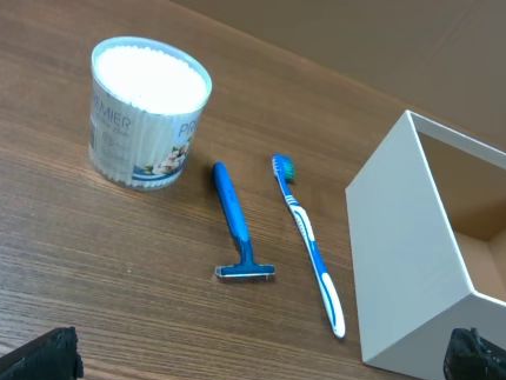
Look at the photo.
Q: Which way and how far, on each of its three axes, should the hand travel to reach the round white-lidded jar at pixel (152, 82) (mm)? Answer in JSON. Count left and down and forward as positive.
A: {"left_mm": 75, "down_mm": -38, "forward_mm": 195}
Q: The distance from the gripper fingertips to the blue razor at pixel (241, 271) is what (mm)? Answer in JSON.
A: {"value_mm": 173}
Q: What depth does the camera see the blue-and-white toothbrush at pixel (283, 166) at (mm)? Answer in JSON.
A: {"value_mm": 363}
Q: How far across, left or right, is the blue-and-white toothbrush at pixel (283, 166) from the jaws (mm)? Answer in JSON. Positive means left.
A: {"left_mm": -17}
